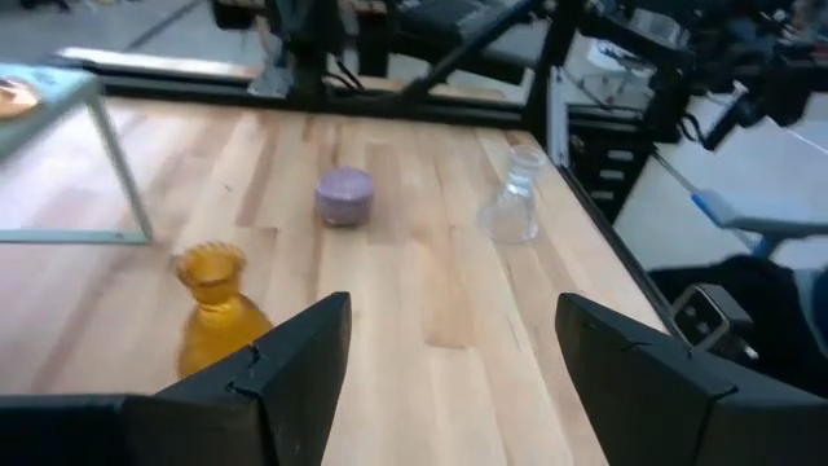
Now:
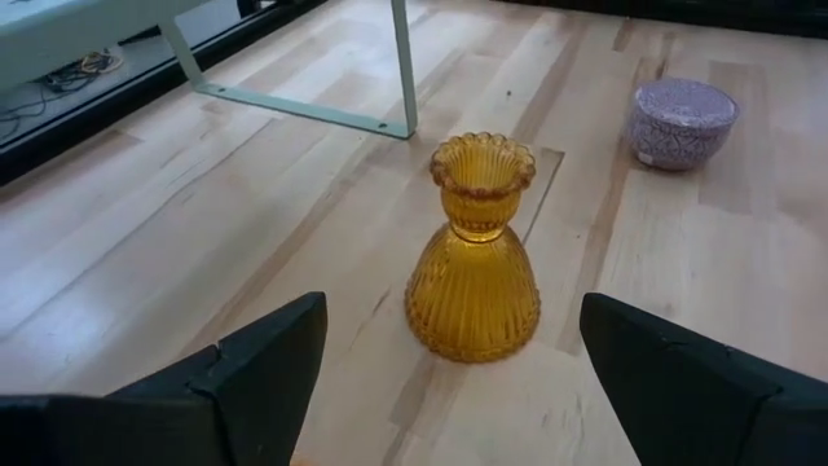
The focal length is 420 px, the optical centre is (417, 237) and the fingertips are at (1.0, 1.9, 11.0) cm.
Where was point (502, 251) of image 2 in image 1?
[240, 311]
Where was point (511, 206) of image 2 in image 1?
[236, 284]
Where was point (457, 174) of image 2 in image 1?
[196, 273]
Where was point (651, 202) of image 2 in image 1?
[340, 250]
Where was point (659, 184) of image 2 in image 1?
[343, 236]
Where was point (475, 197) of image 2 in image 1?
[212, 285]
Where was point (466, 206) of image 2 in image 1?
[207, 292]
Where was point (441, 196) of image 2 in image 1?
[188, 289]
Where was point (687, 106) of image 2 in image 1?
[347, 186]
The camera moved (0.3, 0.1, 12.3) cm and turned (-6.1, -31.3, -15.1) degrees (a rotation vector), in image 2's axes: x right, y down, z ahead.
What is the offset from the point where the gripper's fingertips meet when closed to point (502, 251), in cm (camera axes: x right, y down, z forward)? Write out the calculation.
Same point in image 1: (240, 311)
Lens distortion: small
Corrected for the turn = (240, 311) rotated by (6.1, 31.3, 15.1) degrees = (471, 246)
Shift in x = 471 - 502 = -31 px
Pixels from centre = 471 - 417 = 54 px
Depth = (focal length · move right - pixels from centre · move ahead) / shift = (420 · 0.3 - 54 · 12.3) / (-31) = (126 - 664.2) / (-31) = -538.2 / (-31) = 17.4 cm
Right of the camera = (x - centre x) · depth / focal length = (502 - 417) · 17.4 / 420 = 3.5 cm
Down from the camera = (y - centre y) · depth / focal length = (251 - 237) · 17.4 / 420 = 0.6 cm
From the fingertips = (right, down, depth) - fingertips = (3.5, 0.6, 17.4) - (1.0, 1.9, 11.0) = (2.5, -1.3, 6.4) cm
If I closed now, would that point be between the fingertips? no
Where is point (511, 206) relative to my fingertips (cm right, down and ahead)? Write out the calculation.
Same point in image 1: (236, 284)
Lens distortion: small
Corrected for the turn = (236, 284) rotated by (6.1, 31.3, 15.1) degrees = (474, 221)
Shift in x = 474 - 511 = -37 px
Pixels from centre = 474 - 417 = 57 px
Depth = (focal length · move right - pixels from centre · move ahead) / shift = (420 · 0.3 - 57 · 12.3) / (-37) = (126 - 701.1) / (-37) = -575.1 / (-37) = 15.5 cm
Right of the camera = (x - centre x) · depth / focal length = (511 - 417) · 15.5 / 420 = 3.5 cm
Down from the camera = (y - centre y) · depth / focal length = (206 - 237) · 15.5 / 420 = -1.1 cm
From the fingertips = (right, down, depth) - fingertips = (3.5, -1.1, 15.5) - (1.0, 1.9, 11.0) = (2.5, -3.0, 4.5) cm
If I closed now, would that point be between the fingertips? no
